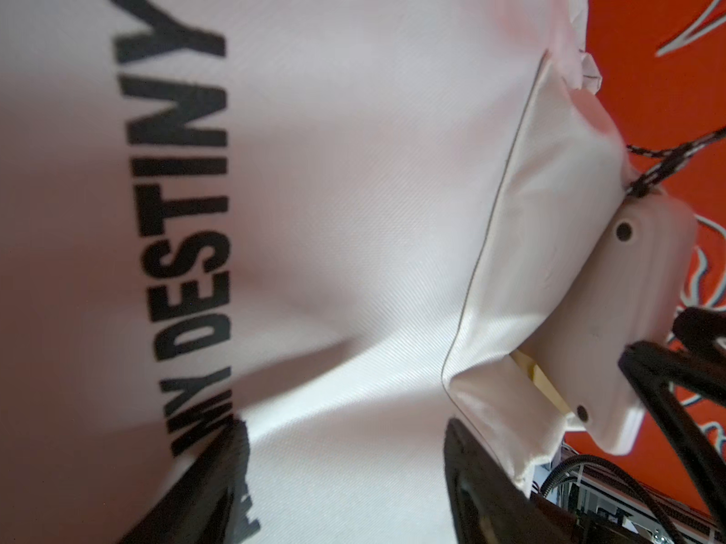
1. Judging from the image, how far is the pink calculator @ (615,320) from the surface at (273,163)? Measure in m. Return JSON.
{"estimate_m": 0.18}
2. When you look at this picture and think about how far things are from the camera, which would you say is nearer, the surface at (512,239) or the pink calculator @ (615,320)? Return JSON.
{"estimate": "surface at (512,239)"}
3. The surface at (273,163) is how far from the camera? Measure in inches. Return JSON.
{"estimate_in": 3}
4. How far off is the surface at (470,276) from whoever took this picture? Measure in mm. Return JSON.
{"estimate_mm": 137}
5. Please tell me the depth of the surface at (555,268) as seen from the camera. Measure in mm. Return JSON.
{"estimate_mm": 166}
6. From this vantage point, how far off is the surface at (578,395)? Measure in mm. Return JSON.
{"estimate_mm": 180}
